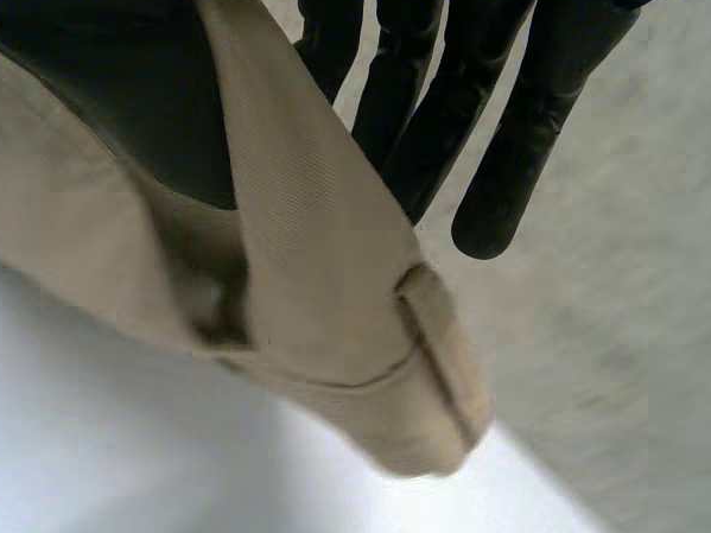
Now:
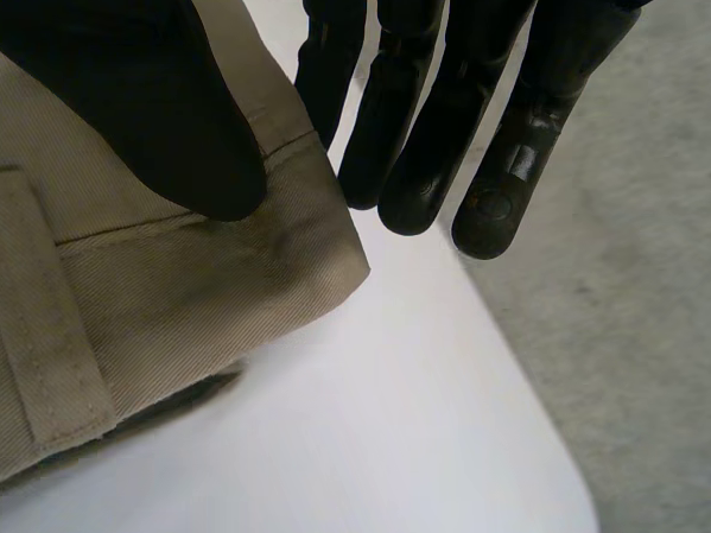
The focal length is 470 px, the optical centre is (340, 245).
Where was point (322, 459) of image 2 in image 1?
out of view
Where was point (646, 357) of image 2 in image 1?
[689, 451]
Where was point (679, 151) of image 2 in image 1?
[628, 254]
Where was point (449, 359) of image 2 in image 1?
[491, 508]
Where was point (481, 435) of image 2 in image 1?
out of view
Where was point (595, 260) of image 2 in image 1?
[599, 367]
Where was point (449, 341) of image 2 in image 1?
[487, 489]
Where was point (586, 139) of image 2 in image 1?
[547, 263]
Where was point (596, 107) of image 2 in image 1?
[544, 236]
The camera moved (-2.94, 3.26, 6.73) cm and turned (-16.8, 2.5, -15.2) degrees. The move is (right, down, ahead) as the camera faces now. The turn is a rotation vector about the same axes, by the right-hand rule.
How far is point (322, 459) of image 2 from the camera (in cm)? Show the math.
Match in image 1: out of view, so can't triangulate
Depth by eye ≈ 24.3 cm
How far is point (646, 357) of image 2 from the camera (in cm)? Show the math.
Match in image 1: (689, 451)
Lens distortion: small
Corrected for the turn = (689, 451) rotated by (16.8, -2.5, 15.2) degrees = (586, 369)
Shift in x = 586 - 646 = -60 px
Pixels from centre = 586 - 340 = 246 px
Depth = (focal length * move right - pixels from centre * move ahead) / shift = (470 * (-2.94) - 246 * 6.73) / (-60) = (-1381.8 - 1655.58) / (-60) = -3037.38 / (-60) = 50.6 cm
